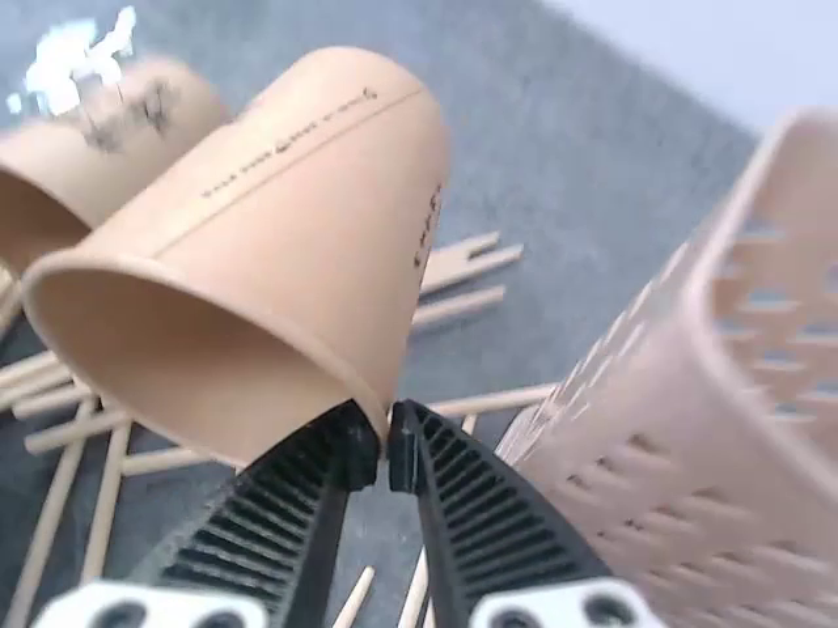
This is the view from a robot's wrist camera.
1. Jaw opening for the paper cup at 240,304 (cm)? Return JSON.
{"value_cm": 6.7}
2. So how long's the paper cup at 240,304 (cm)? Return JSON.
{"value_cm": 10.6}
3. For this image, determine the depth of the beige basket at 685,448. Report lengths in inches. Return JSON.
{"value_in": 4.3}
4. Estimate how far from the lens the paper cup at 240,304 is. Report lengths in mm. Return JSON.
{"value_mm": 94}
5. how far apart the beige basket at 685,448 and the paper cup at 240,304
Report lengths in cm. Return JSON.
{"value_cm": 8.3}
